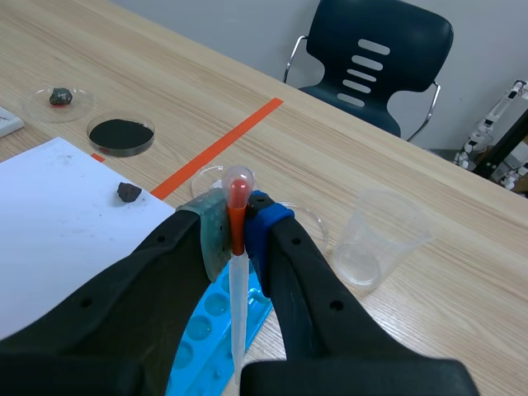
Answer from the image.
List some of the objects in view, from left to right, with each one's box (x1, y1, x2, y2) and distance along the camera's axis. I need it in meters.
- white paper sheet: [0, 138, 174, 339]; 0.351 m
- clear petri dish: [23, 84, 94, 123]; 0.465 m
- black rock: [50, 87, 73, 106]; 0.466 m
- clear petri dish: [87, 111, 155, 157]; 0.455 m
- black rock: [117, 182, 142, 203]; 0.376 m
- blue plastic tray: [166, 263, 271, 396]; 0.219 m
- clear petri dish: [191, 166, 258, 198]; 0.436 m
- clear petri dish: [280, 202, 328, 252]; 0.419 m
- dark blue chair: [284, 0, 454, 141]; 1.095 m
- clear petri dish: [331, 243, 382, 290]; 0.346 m
- clear plastic cup: [332, 190, 432, 290]; 0.353 m

